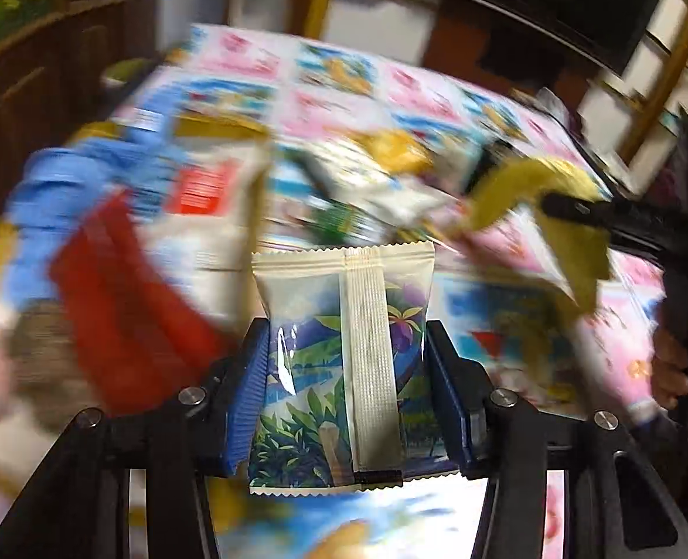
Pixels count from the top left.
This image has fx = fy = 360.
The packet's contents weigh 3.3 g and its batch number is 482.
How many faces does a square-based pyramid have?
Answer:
Five faces
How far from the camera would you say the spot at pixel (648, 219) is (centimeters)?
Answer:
16.3cm
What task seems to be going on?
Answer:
A gripper is picking up a small sealed packet, seemingly to sort items on a cluttered table.
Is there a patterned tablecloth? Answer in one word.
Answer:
Yes
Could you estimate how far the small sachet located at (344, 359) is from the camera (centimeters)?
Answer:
10.4cm
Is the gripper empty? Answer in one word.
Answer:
No
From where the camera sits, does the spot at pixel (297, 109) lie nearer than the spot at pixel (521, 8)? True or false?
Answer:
true
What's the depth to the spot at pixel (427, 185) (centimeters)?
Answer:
36.2cm
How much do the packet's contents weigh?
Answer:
The packet's contents weigh 3.3 g.
